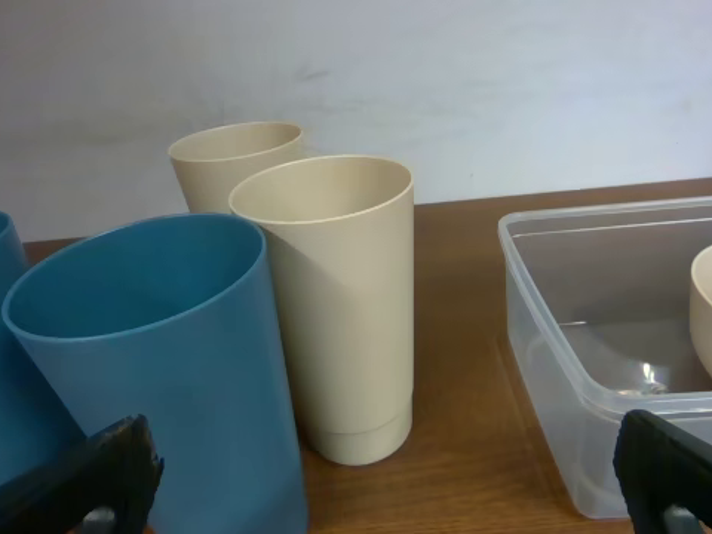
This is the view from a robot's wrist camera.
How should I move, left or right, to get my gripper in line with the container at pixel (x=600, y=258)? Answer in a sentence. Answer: To reach the container at pixel (x=600, y=258), the hand has to go right.
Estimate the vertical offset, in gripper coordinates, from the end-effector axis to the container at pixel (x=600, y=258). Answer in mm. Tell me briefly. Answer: The gripper should go 81 mm down.
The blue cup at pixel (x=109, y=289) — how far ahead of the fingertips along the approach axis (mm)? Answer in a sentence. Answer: To be level with the blue cup at pixel (x=109, y=289), the gripper must still advance 130 mm.
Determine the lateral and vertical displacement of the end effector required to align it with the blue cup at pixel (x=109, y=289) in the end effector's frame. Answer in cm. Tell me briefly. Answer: It's 13.5 cm to the left and 3.8 cm down.
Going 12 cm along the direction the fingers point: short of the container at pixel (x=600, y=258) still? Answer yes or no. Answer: Yes
